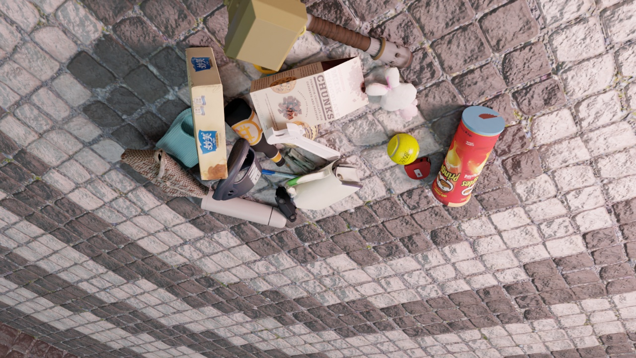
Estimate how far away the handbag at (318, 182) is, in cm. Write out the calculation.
Opposite edges: (291, 200), (356, 172)
Actual size ~ 16.0 cm
Size in pixels = sqrt((356 - 291)**2 + (200 - 172)**2) = 71 px
Focal length ~ 460 px
Depth = focal length * actual size / size in pixels = 460 * 16.0 / 71 = 103.7 cm
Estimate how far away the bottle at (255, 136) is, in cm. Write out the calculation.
Opposite edges: (228, 103), (283, 164)
Actual size ~ 18.0 cm
Size in pixels = sqrt((283 - 228)**2 + (164 - 103)**2) = 82 px
Depth = focal length * actual size / size in pixels = 460 * 18.0 / 82 = 101.0 cm
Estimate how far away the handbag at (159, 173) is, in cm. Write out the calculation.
Opposite edges: (134, 149), (199, 198)
Actual size ~ 18.9 cm
Size in pixels = sqrt((199 - 134)**2 + (198 - 149)**2) = 81 px
Depth = focal length * actual size / size in pixels = 460 * 18.9 / 81 = 107.3 cm
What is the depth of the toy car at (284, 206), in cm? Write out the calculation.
Opposite edges: (276, 188), (294, 221)
Actual size ~ 9.6 cm
Size in pixels = sqrt((294 - 276)**2 + (221 - 188)**2) = 38 px
Depth = focal length * actual size / size in pixels = 460 * 9.6 / 38 = 116.2 cm
